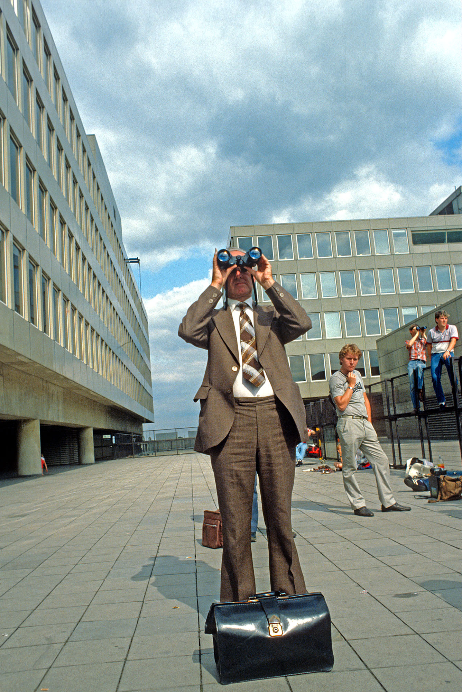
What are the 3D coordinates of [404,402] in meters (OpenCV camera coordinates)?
(3.92, 1.27, 13.23)

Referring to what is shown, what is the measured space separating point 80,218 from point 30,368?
13304 mm

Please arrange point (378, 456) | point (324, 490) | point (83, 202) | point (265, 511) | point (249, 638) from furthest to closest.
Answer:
point (83, 202), point (324, 490), point (378, 456), point (265, 511), point (249, 638)

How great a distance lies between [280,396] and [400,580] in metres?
2.03

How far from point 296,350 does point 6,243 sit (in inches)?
1283

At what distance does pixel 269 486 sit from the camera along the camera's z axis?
3.06 metres

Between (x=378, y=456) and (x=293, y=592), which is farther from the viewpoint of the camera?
(x=378, y=456)

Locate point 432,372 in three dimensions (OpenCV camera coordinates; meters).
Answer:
(3.74, 0.49, 10.88)

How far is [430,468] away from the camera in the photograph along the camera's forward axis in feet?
30.7

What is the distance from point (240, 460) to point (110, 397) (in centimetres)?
3492

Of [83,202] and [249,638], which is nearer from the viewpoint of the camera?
[249,638]

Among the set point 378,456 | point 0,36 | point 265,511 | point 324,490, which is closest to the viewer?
point 265,511

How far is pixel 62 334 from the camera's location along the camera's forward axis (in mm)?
24297

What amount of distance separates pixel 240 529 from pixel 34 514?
7997 mm

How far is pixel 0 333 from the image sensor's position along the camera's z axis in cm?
1503

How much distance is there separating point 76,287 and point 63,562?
23941 millimetres

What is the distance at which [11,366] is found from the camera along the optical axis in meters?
18.8

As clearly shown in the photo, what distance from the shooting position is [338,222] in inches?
1948

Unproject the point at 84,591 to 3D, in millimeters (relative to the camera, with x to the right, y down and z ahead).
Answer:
(-1133, 1903, 4547)

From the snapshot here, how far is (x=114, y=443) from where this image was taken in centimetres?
5012

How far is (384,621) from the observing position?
11.0 feet

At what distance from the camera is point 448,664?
2.72 metres

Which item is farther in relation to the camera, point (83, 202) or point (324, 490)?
point (83, 202)
